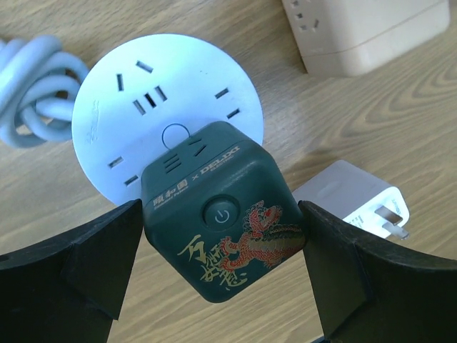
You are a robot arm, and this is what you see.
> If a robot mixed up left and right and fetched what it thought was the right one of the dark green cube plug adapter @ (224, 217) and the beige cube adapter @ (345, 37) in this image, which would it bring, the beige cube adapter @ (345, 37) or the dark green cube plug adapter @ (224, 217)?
the dark green cube plug adapter
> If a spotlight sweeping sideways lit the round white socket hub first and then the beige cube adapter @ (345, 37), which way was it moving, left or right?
right
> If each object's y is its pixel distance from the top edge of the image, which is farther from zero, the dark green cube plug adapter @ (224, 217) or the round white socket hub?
the dark green cube plug adapter
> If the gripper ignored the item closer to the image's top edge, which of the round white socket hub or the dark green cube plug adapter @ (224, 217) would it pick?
the dark green cube plug adapter
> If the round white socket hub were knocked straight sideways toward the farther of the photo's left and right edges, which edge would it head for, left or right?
right
